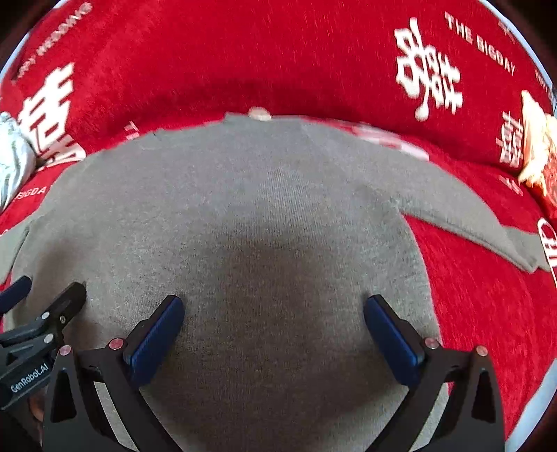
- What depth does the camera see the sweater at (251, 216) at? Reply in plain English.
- Maybe 14.7 centimetres.
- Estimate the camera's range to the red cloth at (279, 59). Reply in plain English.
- 22.6 centimetres.
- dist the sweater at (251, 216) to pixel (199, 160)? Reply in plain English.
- It's about 10.6 centimetres.
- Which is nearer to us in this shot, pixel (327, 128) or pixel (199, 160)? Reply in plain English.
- Pixel (199, 160), it seems.
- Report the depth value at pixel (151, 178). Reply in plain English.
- Somewhere near 18.6 centimetres.
